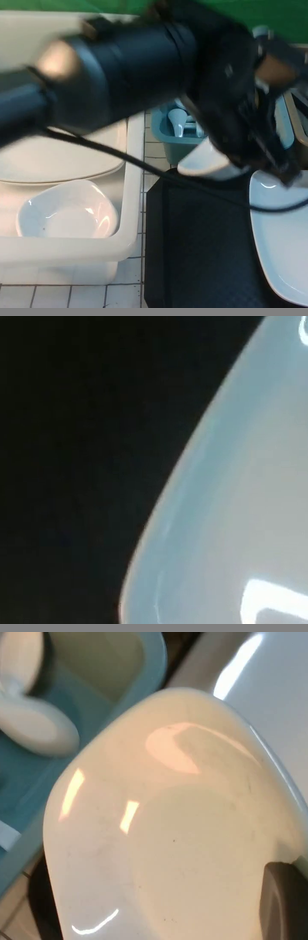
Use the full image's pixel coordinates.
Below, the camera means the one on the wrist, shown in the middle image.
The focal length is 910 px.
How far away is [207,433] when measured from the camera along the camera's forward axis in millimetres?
412

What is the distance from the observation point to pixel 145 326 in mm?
440

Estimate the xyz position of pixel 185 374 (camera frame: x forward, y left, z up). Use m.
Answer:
(0.432, -0.015, 0.046)

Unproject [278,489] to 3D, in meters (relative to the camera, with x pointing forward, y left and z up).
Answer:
(0.414, -0.057, -0.009)

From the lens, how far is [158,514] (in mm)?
395

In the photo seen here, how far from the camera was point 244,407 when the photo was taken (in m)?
0.42

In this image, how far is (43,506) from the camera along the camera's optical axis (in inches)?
16.15

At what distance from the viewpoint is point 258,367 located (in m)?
0.42

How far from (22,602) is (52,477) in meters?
0.06

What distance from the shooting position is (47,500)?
0.41 metres

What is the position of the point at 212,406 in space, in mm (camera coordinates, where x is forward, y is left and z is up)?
(413, -27, 29)

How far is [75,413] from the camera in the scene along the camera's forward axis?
42.5 cm

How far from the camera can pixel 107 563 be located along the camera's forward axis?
402 mm
